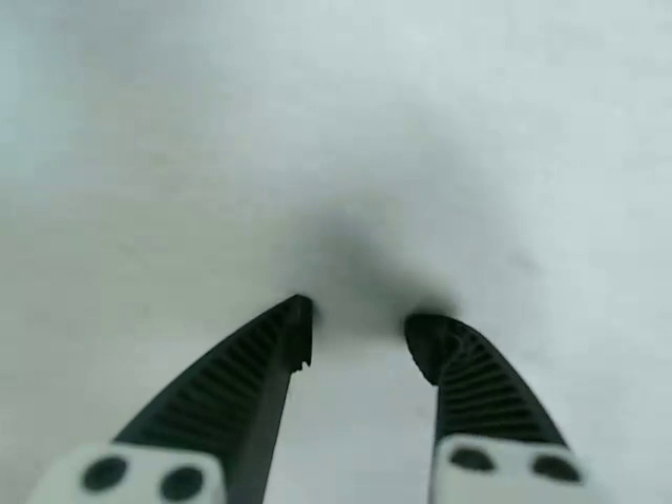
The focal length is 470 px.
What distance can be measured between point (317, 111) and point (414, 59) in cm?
2.3

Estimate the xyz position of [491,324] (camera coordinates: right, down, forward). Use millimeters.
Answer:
(42, 21, 135)

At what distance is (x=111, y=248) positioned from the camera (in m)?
0.131

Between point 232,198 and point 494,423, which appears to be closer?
point 494,423

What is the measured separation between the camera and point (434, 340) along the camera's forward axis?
4.54 inches

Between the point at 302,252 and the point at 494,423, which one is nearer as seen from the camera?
the point at 494,423

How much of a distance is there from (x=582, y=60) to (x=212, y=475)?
0.103m

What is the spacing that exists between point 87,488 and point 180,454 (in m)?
0.014

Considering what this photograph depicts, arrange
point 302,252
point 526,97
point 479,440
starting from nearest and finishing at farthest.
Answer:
point 479,440 → point 526,97 → point 302,252

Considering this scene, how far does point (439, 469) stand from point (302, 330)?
2.37 inches

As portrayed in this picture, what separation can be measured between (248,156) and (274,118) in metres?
0.012

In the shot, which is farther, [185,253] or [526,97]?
[185,253]

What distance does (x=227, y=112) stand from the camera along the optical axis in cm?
10.7

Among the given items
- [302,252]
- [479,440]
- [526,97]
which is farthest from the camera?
[302,252]

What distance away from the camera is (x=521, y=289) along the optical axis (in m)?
0.128

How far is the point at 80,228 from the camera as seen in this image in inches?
5.04

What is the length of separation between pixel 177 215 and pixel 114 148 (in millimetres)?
21

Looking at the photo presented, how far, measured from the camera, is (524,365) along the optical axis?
144 mm

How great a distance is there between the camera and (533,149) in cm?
10.6

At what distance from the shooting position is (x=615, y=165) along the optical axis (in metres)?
0.107

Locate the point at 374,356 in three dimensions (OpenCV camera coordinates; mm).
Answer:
(9, 32, 147)

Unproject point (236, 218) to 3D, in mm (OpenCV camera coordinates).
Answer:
(-28, -9, 122)

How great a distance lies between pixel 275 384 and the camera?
108mm
